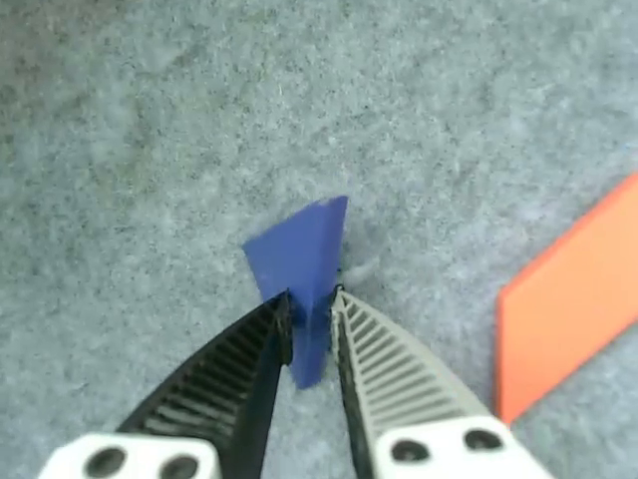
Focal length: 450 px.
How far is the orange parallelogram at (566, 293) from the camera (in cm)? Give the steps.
Physical span ≈ 2.5 cm
Opposite edges: (536, 258), (608, 341)
Span in pixels = sqrt((608 - 536)^2 + (341 - 258)^2) = 110 px
Distance from the camera = focal length * physical span / span in pixels = 450 * 2.5 / 110 = 10.2 cm
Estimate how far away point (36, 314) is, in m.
0.132
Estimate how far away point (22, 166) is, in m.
0.127
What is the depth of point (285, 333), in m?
0.114
